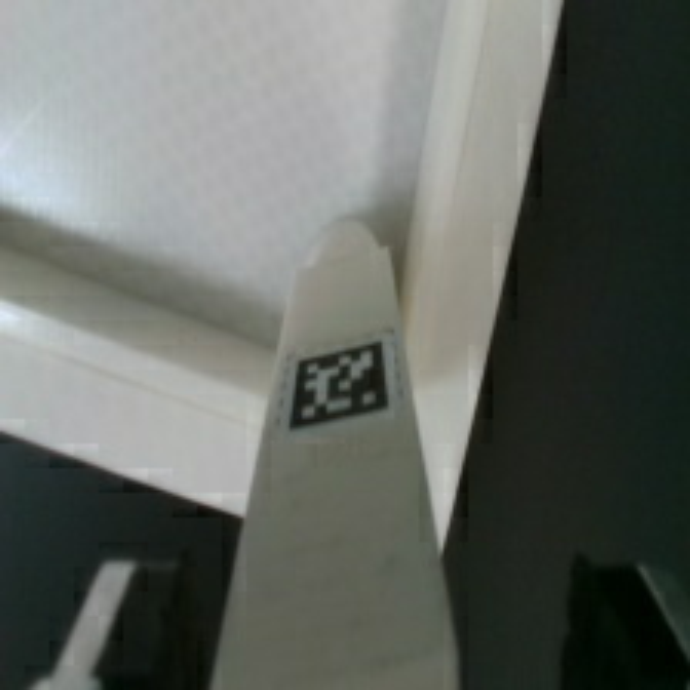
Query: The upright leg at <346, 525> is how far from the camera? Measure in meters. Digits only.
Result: 0.074
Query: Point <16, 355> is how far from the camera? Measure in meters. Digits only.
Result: 0.162
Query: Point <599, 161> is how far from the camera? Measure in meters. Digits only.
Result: 0.179
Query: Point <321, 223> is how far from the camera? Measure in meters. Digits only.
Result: 0.179
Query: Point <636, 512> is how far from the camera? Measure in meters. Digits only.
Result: 0.209
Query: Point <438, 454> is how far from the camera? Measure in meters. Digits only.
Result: 0.171
